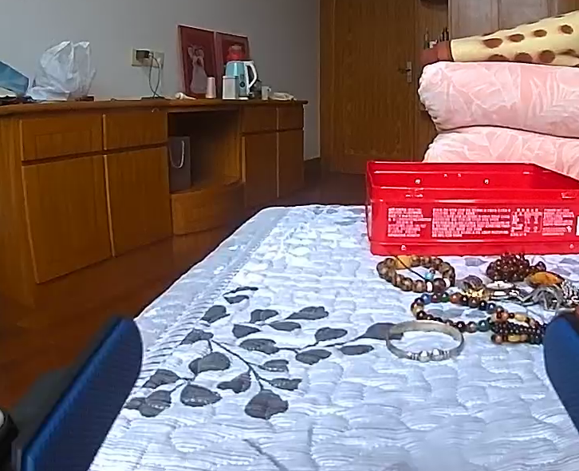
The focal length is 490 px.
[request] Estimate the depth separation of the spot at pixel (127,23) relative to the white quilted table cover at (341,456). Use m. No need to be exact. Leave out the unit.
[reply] 2.1
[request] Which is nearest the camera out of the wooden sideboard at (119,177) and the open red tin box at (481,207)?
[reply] open red tin box
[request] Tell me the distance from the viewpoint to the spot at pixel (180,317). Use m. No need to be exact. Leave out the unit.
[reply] 0.3
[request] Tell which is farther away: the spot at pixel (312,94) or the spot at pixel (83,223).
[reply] spot at pixel (312,94)
